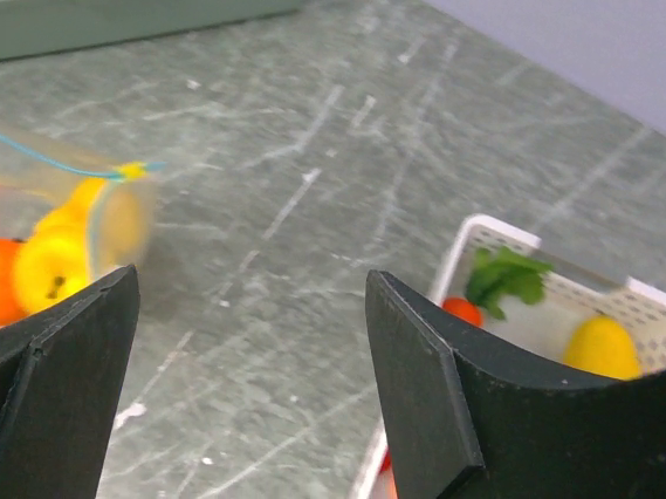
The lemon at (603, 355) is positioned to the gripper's right.
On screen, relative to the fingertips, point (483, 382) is lower.
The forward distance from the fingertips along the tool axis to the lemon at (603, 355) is 107 mm.
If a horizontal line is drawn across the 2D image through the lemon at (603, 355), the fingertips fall above it.
